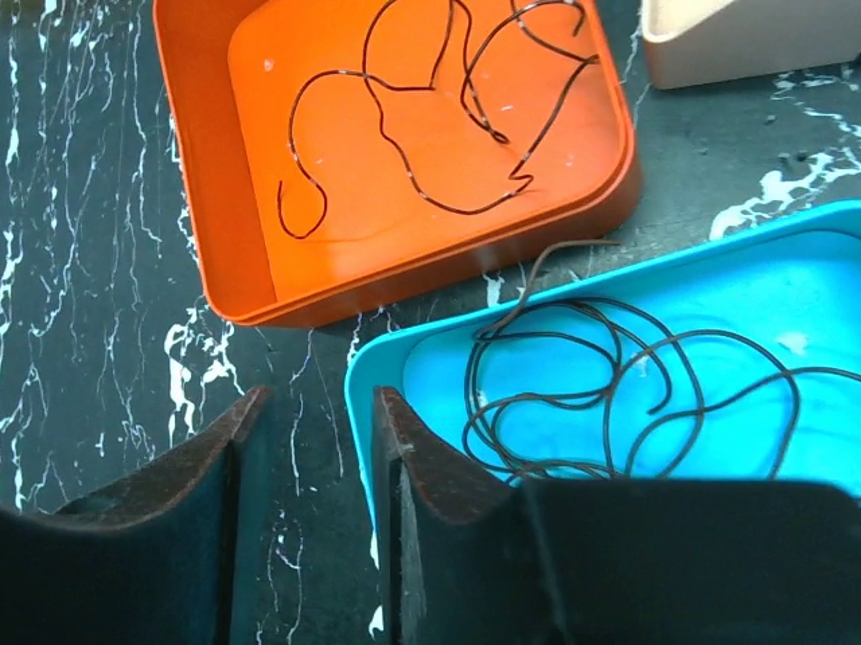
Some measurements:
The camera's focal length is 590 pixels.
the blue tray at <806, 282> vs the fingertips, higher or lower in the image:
Higher
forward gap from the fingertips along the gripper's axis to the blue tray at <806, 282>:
6 centimeters
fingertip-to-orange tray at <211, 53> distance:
25 centimeters
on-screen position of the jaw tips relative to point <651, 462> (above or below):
Above
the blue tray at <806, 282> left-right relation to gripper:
Right
